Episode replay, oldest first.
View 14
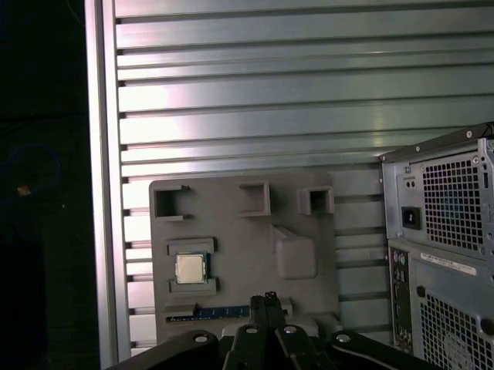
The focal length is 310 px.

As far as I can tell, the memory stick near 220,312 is 348 mm from the camera.
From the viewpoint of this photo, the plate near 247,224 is 365 mm away.
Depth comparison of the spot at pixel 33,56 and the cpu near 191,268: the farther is the spot at pixel 33,56.
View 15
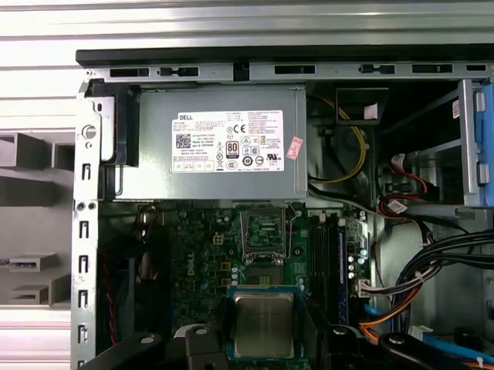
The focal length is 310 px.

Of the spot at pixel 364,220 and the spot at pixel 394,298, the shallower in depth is the spot at pixel 394,298.
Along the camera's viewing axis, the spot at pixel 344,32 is 376 mm out.
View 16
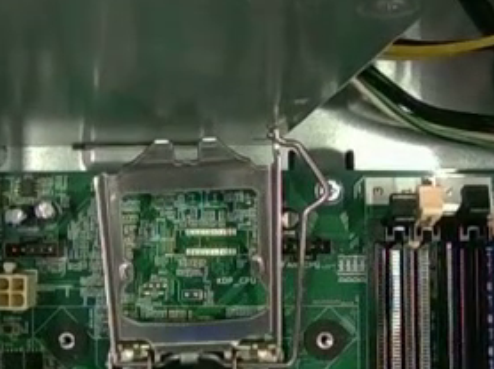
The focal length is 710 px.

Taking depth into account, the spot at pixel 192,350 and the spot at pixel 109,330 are 25 mm apart.
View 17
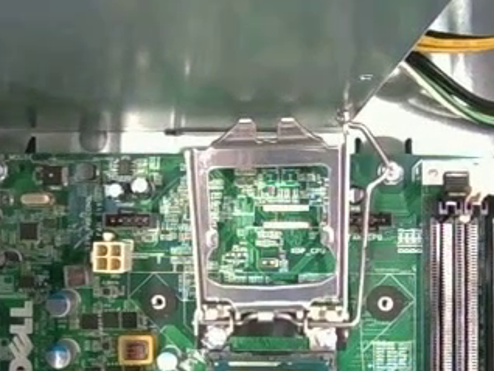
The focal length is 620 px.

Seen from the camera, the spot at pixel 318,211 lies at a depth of 206 mm.
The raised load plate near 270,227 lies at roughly 205 mm from the camera.
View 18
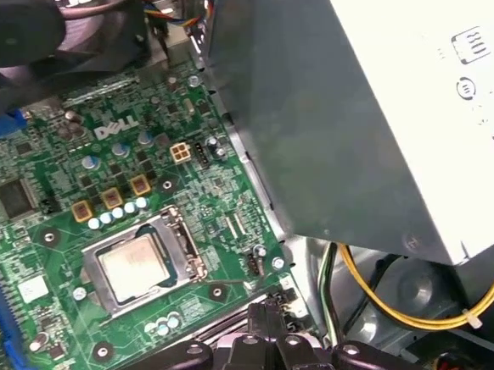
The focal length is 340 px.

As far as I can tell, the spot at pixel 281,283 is 221 mm from the camera.
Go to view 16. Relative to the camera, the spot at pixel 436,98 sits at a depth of 225 mm.
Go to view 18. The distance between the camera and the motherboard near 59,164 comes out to 203 mm.
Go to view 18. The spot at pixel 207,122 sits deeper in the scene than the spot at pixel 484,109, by 130 mm.
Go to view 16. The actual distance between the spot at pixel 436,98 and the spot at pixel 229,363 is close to 103 mm.
